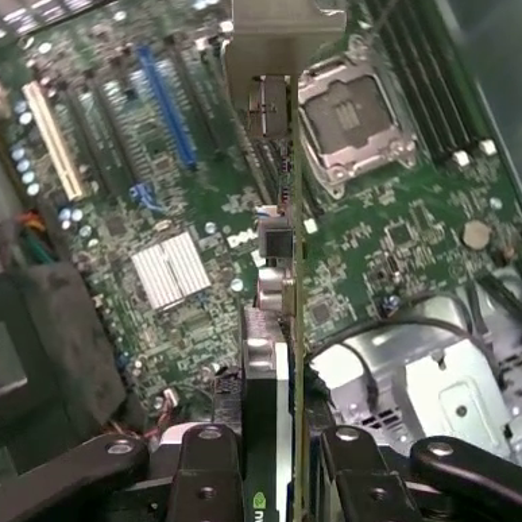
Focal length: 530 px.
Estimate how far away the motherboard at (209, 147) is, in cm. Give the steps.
True size ~ 30.5 cm
Opposite edges: (56, 208), (454, 51)
Size in pixels = sqrt((454 - 56)**2 + (208 - 51)**2) = 428 px
Depth = focal length * true size / size in pixels = 530 * 30.5 / 428 = 37.8 cm
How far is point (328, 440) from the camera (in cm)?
10.5
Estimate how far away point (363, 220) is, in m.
0.379
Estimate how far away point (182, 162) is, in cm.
37.7
